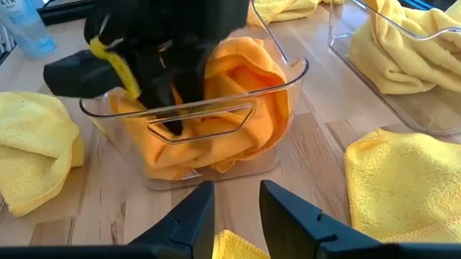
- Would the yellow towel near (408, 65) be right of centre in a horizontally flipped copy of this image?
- No.
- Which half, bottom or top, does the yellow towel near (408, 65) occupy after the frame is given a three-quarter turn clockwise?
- Top.
